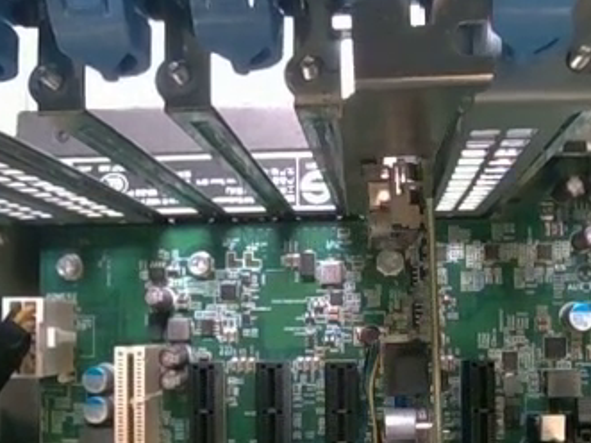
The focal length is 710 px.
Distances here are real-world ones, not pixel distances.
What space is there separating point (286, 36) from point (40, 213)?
0.121 metres

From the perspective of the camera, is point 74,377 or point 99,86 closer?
point 99,86

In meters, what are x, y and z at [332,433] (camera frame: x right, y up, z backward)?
(0.011, -0.062, -0.202)

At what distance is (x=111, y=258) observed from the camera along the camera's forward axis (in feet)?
0.742

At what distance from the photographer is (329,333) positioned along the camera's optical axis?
0.703ft

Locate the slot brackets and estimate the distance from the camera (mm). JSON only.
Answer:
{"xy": [170, 179], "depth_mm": 172}

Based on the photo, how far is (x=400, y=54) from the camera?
107 millimetres

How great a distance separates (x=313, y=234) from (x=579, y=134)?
82mm

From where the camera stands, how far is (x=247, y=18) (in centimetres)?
10.1

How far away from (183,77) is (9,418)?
0.142m

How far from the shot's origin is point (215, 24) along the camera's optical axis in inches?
3.99

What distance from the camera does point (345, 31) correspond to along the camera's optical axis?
112mm

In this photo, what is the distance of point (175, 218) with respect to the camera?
22.3 cm

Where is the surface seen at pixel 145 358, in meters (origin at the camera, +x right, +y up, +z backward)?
(-0.044, -0.040, -0.206)

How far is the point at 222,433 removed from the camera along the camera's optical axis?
0.211m

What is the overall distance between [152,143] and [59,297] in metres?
0.105

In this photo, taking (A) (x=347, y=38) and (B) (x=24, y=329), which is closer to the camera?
(A) (x=347, y=38)

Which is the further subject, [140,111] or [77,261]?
[77,261]
